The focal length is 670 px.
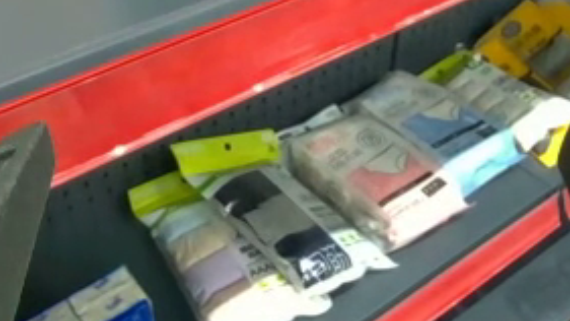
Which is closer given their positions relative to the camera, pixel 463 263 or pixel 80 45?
pixel 80 45

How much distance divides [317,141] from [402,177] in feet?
0.385

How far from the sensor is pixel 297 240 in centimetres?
67.9

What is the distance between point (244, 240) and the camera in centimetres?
70.1

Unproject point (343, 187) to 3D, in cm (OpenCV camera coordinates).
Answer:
(6.6, 3.2, 76.2)

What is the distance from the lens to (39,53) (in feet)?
0.979

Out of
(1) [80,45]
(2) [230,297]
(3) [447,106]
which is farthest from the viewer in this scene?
(3) [447,106]

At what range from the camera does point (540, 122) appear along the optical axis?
836 mm

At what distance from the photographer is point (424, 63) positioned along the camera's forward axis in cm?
97.4

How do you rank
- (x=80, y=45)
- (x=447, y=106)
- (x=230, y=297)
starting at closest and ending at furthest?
(x=80, y=45) → (x=230, y=297) → (x=447, y=106)

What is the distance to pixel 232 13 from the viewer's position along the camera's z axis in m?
0.327

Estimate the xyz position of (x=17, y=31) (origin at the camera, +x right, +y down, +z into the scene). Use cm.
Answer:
(-12.7, -6.1, 31.3)

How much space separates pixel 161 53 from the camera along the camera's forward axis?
309mm

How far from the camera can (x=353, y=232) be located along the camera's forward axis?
731mm

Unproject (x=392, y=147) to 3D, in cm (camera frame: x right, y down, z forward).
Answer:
(12.7, -1.5, 80.1)

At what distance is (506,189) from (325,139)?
22.3cm

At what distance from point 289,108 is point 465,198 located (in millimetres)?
240

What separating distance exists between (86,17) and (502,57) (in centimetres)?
75.6

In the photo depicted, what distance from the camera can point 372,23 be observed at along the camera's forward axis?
1.236 feet

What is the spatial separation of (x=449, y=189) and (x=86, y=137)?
541 millimetres

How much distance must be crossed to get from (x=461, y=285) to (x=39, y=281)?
0.464m

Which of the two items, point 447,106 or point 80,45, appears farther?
point 447,106

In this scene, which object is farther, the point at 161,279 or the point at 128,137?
the point at 161,279
